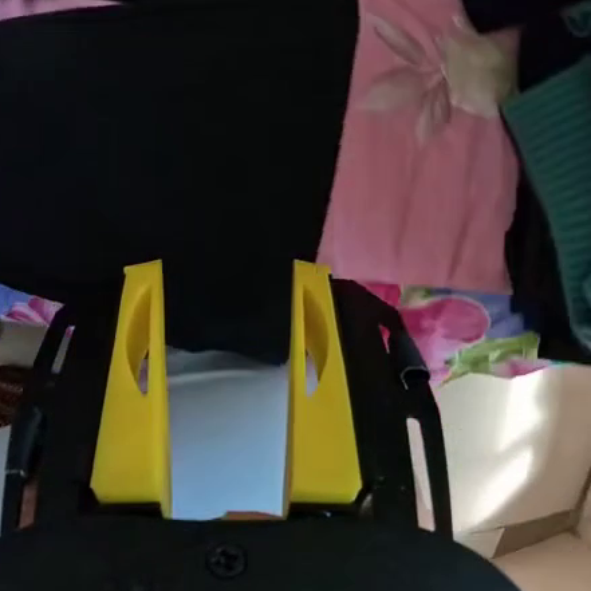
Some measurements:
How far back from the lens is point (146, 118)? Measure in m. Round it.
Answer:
~0.20 meters
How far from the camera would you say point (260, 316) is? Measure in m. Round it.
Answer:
~0.23 meters
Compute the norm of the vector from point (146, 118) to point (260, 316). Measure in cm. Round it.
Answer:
~14 centimeters
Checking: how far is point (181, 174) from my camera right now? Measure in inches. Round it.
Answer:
~8 inches
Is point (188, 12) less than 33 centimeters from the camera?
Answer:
Yes
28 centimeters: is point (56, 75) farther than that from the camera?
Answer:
No
